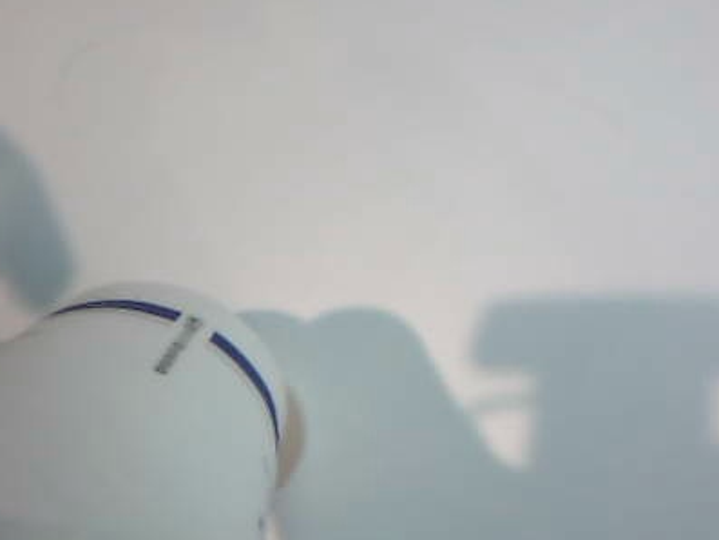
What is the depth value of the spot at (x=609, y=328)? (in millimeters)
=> 297 mm
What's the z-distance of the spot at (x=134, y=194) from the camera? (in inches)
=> 13.4 in
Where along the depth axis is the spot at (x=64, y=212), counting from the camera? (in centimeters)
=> 34.5 cm
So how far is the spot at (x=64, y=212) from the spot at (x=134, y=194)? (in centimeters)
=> 3.3 cm
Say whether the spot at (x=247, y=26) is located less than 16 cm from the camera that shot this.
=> nope
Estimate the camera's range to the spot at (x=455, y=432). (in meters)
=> 0.300 m
